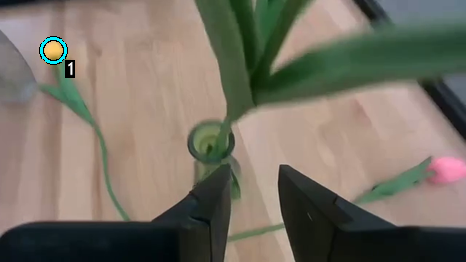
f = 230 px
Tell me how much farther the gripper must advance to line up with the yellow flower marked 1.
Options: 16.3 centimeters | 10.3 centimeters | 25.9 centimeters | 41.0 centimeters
25.9 centimeters

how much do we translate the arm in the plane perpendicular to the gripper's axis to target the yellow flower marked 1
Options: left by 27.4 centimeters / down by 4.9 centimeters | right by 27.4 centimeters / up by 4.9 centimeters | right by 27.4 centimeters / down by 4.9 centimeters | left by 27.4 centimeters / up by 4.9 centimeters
left by 27.4 centimeters / up by 4.9 centimeters

